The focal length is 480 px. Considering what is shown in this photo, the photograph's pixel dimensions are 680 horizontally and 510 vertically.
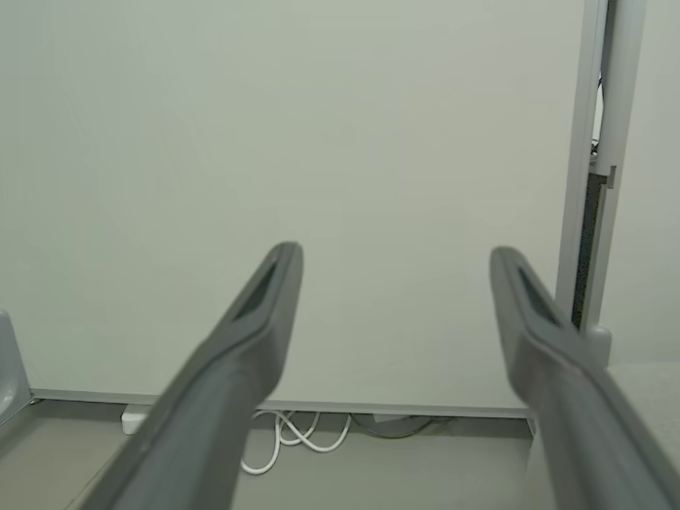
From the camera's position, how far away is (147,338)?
89.4cm

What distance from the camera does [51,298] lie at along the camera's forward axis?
89.8cm

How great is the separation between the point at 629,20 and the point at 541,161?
21.7cm

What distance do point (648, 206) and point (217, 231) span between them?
2.189 ft

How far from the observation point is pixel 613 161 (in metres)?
0.649

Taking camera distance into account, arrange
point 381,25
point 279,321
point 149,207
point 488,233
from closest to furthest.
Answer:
point 279,321, point 381,25, point 488,233, point 149,207

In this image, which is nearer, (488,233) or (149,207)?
(488,233)

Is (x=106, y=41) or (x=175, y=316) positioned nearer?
(x=106, y=41)

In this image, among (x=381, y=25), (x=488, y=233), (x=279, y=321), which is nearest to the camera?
(x=279, y=321)

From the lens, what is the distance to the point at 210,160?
75.6 cm

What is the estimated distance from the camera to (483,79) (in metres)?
0.641

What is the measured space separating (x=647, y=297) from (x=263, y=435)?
0.713 meters

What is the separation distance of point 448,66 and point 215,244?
1.494ft

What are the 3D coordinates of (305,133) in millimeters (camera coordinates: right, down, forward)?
(-51, -180, 713)

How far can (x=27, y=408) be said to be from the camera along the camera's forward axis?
3.473ft

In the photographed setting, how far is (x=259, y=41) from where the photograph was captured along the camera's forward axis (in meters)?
0.680

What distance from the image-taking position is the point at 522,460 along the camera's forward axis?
81.1 centimetres

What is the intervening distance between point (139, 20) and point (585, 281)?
0.776 m

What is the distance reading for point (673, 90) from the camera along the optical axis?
0.596 meters

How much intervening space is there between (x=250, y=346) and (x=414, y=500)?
2.582ft

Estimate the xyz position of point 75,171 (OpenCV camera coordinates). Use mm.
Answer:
(-417, -134, 802)

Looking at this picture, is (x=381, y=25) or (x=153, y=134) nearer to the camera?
(x=381, y=25)

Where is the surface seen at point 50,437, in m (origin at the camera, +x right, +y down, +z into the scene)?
(-0.540, 0.341, 0.963)
